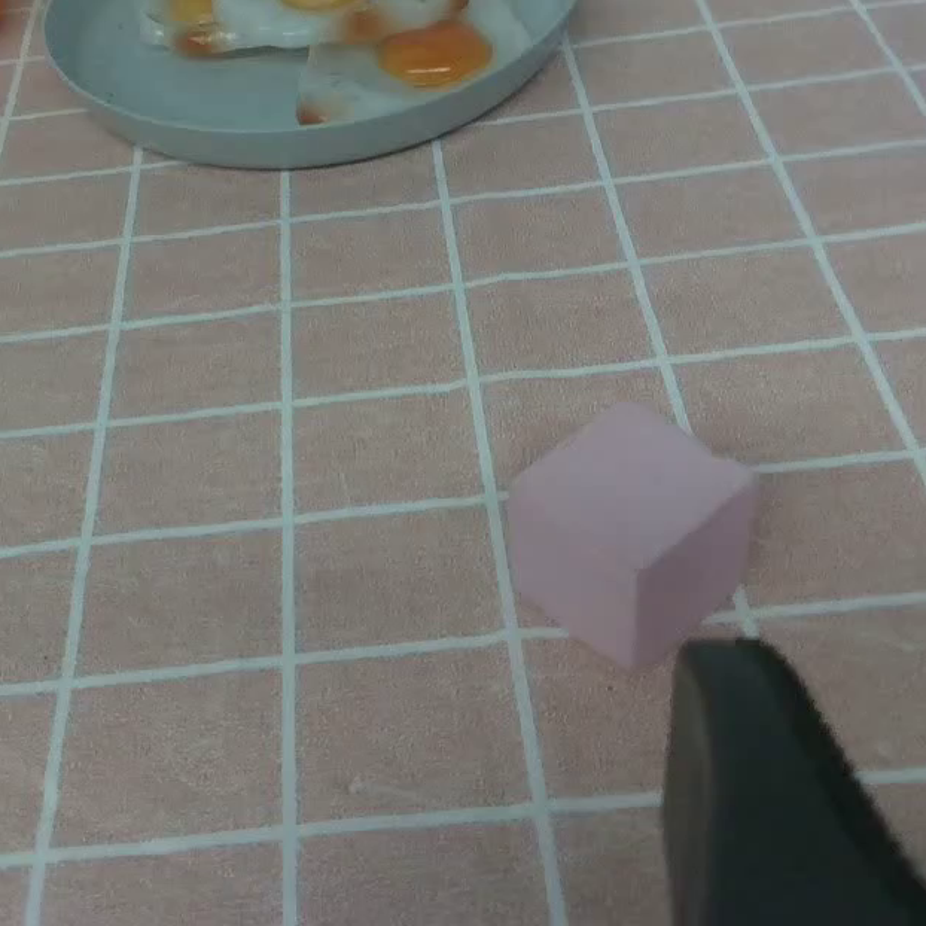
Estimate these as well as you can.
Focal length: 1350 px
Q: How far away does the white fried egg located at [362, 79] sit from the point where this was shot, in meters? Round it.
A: roughly 0.44 meters
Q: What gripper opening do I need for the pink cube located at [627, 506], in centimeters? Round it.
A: roughly 5 centimeters
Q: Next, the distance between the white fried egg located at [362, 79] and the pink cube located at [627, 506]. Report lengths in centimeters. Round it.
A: roughly 23 centimeters
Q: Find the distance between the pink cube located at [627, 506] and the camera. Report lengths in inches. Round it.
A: roughly 10 inches
